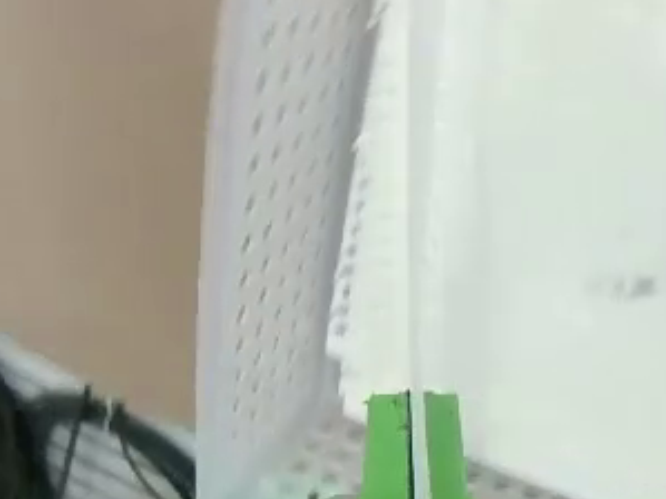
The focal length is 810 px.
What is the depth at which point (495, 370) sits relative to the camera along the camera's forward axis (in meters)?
0.286

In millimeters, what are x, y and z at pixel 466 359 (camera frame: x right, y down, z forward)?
(48, 40, 289)

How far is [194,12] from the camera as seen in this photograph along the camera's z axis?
287mm

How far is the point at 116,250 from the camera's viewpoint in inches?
13.72

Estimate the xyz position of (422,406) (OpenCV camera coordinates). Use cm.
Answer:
(1.6, 2.8, 14.4)

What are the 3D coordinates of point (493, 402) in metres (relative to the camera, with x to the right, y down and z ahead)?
(0.058, 0.056, 0.291)

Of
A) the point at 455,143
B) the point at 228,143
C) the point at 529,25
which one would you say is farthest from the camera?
the point at 455,143

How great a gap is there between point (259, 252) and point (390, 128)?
5.9 cm

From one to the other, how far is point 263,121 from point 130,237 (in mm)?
141

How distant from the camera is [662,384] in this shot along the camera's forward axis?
26.1 centimetres

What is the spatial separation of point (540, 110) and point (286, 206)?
8.4 cm

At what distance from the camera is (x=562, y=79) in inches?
9.30

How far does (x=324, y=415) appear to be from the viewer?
31.8 centimetres

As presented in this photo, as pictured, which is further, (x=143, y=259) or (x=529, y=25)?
(x=143, y=259)

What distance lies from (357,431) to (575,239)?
0.120m

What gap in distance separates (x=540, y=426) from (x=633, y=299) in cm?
6.3

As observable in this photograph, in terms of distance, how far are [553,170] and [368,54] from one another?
0.240 ft

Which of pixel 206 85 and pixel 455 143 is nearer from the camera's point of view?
pixel 455 143

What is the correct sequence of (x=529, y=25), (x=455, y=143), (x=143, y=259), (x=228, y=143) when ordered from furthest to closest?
1. (x=143, y=259)
2. (x=455, y=143)
3. (x=529, y=25)
4. (x=228, y=143)

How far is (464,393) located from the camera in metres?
0.294

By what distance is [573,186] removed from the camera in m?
0.249

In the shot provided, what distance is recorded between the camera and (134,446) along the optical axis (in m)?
0.611

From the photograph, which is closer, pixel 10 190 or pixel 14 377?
pixel 10 190
